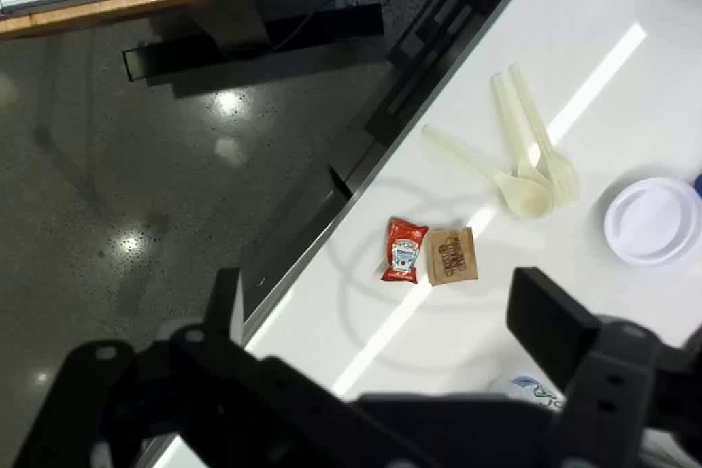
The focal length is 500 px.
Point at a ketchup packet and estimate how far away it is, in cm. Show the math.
Location: (405, 250)
Endpoints: (396, 281), (408, 221)
Size in pixels = √((408 - 396)² + (281 - 221)²) = 61 px
True size ≈ 6.2 cm
Distance = focal length × true size / size in pixels = 500 × 6.2 / 61 = 50.8 cm
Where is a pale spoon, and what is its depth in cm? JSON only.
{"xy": [526, 196], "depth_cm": 49.5}
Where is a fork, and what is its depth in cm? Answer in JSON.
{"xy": [561, 175], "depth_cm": 48.8}
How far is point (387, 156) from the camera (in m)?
0.516
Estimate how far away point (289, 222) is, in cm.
138.7
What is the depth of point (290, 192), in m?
1.370
